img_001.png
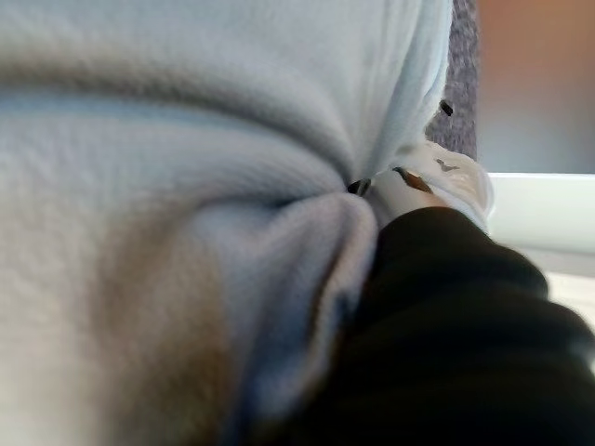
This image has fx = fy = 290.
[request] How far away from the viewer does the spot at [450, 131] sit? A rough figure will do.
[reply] 33 cm
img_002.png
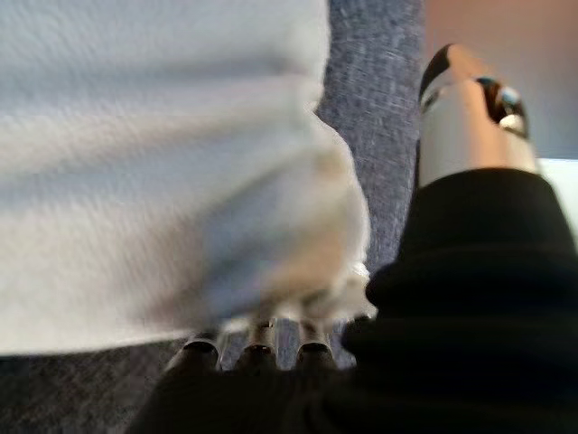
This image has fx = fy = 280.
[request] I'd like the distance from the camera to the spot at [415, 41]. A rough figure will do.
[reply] 25 cm
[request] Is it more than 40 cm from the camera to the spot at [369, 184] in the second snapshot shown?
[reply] no
